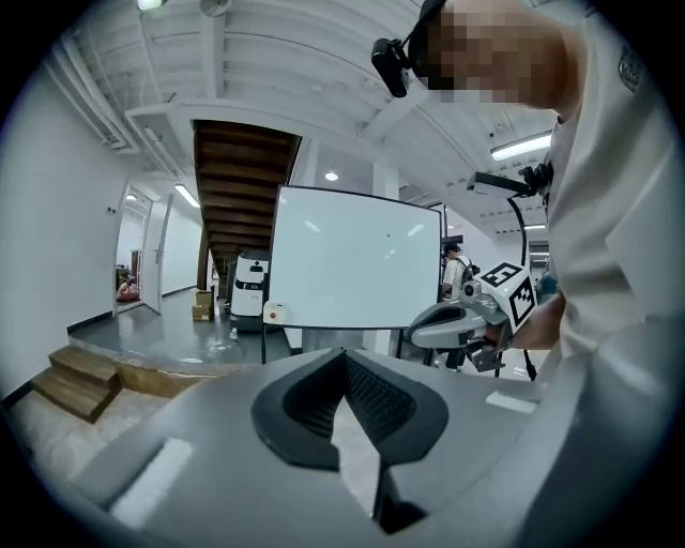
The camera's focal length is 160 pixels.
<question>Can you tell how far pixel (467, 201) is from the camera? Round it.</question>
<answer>It's about 2.7 m away.</answer>
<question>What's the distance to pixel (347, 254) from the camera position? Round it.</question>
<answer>Roughly 1.0 m from the viewpoint.</answer>
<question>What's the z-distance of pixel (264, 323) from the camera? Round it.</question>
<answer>0.9 m, roughly.</answer>
